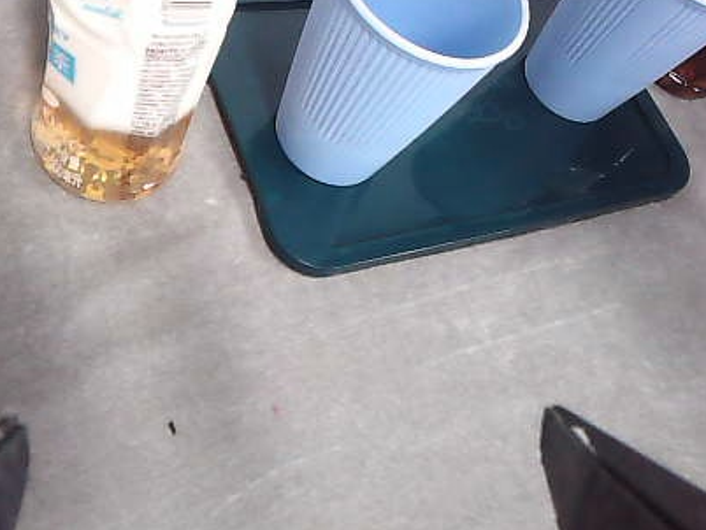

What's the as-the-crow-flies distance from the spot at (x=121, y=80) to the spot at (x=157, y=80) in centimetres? 1.2 centimetres
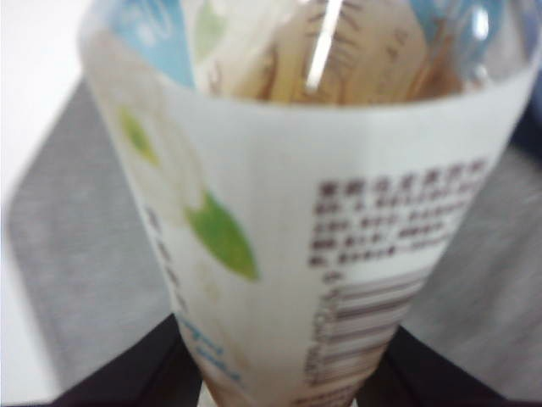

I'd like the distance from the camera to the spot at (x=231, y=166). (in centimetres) 11.3 centimetres
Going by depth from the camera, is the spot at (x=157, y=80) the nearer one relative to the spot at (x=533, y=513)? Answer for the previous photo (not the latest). yep
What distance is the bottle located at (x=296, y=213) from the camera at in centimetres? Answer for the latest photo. 10.1 centimetres
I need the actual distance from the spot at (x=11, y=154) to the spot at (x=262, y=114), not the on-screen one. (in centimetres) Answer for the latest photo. 66.3 centimetres
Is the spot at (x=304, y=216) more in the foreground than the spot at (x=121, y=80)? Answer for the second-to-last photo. nope
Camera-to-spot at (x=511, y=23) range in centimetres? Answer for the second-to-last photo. 32.2 centimetres
